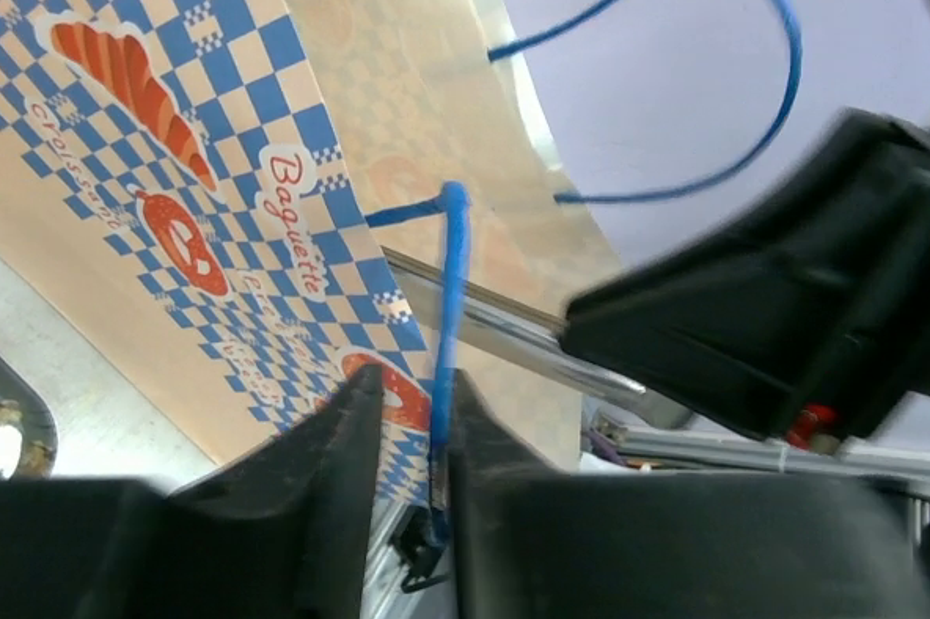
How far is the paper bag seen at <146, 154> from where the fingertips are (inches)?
Distance is 4.4 in.
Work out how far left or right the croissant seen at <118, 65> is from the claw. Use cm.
Maybe 8.1 cm left.
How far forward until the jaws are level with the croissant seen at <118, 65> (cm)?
Still 7.5 cm.
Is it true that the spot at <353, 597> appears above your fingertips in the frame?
No.
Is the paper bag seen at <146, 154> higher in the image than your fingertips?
Yes.
